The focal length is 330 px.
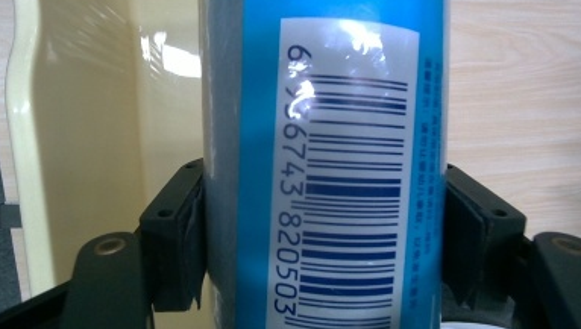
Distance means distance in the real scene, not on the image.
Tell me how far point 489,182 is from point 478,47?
14.8 centimetres

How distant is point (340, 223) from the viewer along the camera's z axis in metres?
0.064

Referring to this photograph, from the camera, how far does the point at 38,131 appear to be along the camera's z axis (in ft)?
0.488

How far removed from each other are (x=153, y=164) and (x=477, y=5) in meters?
0.357

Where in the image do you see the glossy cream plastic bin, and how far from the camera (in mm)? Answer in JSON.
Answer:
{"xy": [90, 114], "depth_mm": 199}

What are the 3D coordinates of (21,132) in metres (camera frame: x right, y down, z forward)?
(-0.121, -0.014, 0.143)

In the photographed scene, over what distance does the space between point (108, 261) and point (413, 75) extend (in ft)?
0.225

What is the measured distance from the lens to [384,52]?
2.46 inches

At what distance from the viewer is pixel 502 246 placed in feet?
0.233

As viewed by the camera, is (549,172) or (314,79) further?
(549,172)

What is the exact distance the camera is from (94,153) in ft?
0.663

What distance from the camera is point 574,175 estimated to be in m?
0.405

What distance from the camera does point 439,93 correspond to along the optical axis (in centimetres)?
7.0

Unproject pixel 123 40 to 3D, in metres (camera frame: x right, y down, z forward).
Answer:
(-0.133, -0.099, 0.255)

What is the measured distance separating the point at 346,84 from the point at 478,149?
0.360 metres

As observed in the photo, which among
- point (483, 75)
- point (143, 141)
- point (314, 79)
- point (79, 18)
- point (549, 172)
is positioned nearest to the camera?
point (314, 79)

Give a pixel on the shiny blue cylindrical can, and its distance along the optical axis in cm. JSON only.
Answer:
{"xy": [325, 159], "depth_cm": 6.3}

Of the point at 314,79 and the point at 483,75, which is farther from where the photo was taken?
the point at 483,75

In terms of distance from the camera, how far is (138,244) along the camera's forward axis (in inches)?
2.60
